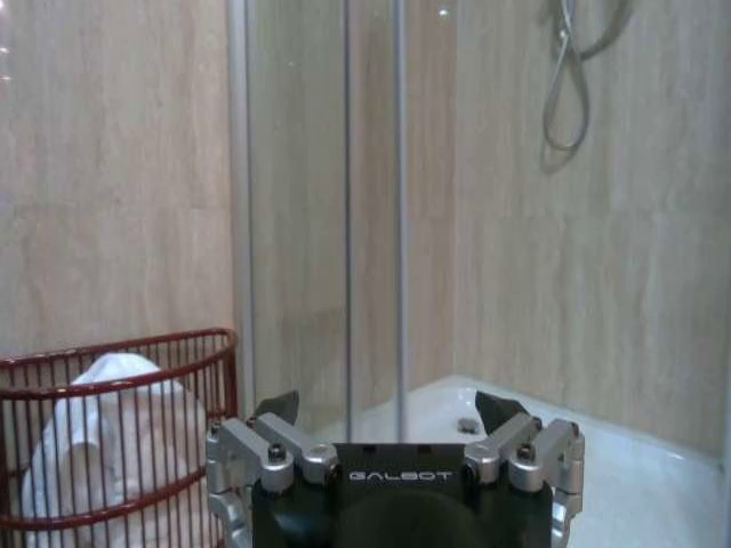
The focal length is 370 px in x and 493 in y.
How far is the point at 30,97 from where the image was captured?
0.630m

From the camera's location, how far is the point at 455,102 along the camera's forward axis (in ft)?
4.466

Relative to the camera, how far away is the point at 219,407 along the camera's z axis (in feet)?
2.662

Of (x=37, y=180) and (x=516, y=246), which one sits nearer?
(x=37, y=180)

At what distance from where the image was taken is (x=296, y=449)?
136 millimetres

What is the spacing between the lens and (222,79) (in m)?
0.829

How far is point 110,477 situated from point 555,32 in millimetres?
1375

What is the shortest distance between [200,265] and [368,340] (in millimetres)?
448

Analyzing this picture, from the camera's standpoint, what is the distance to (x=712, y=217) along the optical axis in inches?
34.89

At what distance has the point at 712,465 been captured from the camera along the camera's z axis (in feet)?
2.908

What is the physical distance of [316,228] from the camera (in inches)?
25.81

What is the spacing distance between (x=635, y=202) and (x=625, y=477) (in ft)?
1.774

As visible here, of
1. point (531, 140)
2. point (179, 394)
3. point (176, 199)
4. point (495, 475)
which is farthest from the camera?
point (531, 140)

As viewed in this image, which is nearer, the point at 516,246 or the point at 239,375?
the point at 239,375

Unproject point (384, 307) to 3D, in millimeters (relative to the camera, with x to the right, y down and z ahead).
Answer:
(25, 34, 557)

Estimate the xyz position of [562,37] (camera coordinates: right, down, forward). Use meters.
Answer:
(0.592, -0.545, 1.127)

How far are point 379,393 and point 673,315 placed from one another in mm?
855

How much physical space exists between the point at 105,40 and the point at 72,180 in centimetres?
20.6

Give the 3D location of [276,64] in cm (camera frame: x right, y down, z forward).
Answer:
(-18.2, -31.9, 74.8)

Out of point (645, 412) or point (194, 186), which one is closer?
point (194, 186)

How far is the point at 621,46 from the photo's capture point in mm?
1016

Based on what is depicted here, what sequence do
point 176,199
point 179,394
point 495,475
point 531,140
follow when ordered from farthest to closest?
point 531,140
point 176,199
point 179,394
point 495,475

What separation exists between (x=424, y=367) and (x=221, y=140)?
85.4 cm
